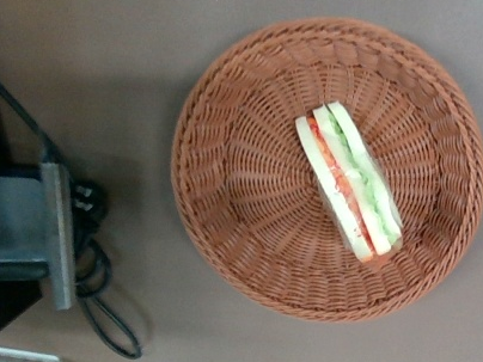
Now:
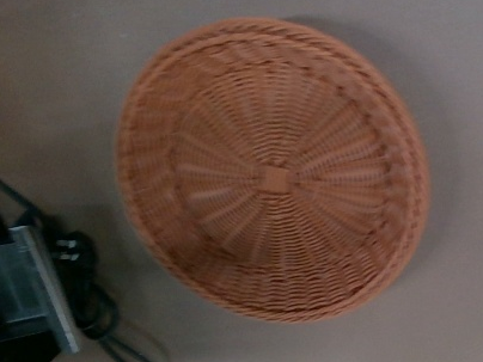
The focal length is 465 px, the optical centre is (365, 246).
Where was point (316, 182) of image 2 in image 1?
hidden
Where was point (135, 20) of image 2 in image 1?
out of view
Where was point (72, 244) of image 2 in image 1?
[88, 193]
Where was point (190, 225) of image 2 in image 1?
[226, 202]
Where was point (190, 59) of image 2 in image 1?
[293, 44]
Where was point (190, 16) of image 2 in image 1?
[292, 1]
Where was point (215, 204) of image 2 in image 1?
[258, 188]
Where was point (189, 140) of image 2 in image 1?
[253, 119]
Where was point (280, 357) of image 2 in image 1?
[270, 351]
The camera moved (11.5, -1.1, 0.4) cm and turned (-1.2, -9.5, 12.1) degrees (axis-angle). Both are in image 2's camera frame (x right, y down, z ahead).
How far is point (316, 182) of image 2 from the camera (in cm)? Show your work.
In image 1: hidden, so can't triangulate
Estimated depth ≈ 46.2 cm
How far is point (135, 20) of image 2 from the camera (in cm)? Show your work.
In image 1: out of view, so can't triangulate
Estimated depth ≈ 42.0 cm
